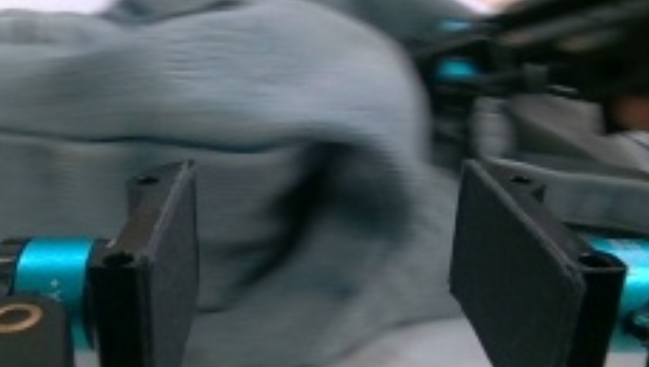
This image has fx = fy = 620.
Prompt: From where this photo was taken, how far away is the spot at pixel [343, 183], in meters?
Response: 0.161

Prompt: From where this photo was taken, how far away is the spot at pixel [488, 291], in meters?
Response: 0.100

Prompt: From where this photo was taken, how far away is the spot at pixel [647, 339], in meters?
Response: 0.082

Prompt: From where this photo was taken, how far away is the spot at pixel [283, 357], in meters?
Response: 0.166

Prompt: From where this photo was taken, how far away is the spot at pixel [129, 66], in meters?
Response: 0.143

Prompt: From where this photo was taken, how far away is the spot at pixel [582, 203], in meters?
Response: 0.220

